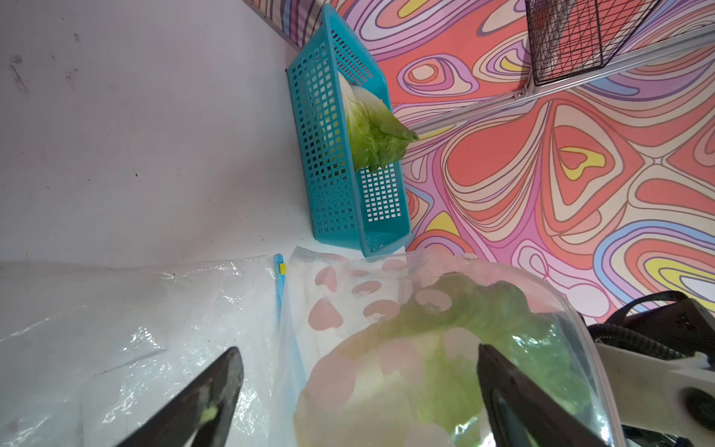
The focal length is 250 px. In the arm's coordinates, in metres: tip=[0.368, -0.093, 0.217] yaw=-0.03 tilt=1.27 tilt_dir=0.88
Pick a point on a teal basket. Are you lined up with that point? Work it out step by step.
Teal basket: pixel (353, 202)
Spot straight below the gripper: (111, 345)
Error right in the image ≈ 0.178 m
Error up in the image ≈ 0.161 m
Image right, in the arm's axes = (cos(yaw), sin(yaw)) = (cos(-0.03), sin(-0.03)) = (1.000, -0.030)
Image up, in the arm's axes = (-sin(yaw), cos(yaw)) = (0.030, 1.000)
Move = error right * image right + error up * image up = 0.178 * (1.000, -0.030) + 0.161 * (0.030, 1.000) = (0.183, 0.156) m
Target = tip + move = (0.368, -0.093) + (0.183, 0.156) = (0.551, 0.063) m
Distance to move = sqrt(0.183^2 + 0.156^2) = 0.240 m
Lined up (within 0.02 m)? 0.240 >= 0.02, so no
